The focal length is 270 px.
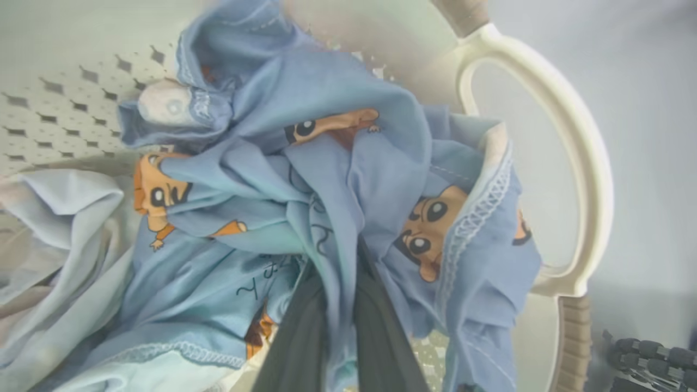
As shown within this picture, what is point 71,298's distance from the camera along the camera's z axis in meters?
0.129

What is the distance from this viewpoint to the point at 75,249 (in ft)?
0.424

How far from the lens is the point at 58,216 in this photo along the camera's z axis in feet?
0.425

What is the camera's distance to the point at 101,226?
14.4cm

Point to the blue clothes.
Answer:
[326, 179]

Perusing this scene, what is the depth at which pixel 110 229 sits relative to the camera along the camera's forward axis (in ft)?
0.486

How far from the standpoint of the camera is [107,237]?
148mm
